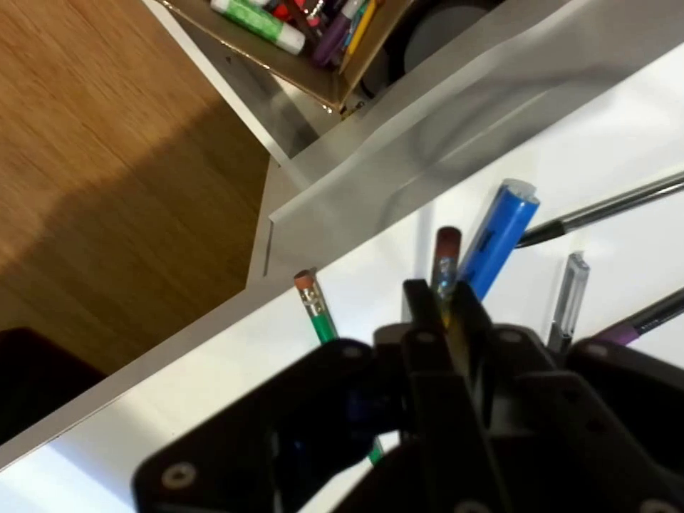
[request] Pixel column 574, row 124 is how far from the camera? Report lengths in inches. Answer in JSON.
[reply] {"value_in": 10}
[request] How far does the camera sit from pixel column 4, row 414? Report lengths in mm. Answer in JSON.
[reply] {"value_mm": 1019}
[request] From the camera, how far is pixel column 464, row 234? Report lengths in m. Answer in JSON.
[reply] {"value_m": 0.27}
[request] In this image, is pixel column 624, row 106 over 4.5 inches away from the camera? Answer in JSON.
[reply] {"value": true}
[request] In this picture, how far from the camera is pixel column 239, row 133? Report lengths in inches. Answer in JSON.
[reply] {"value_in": 39}
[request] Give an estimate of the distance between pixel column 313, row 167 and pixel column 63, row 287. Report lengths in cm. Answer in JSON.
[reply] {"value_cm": 90}
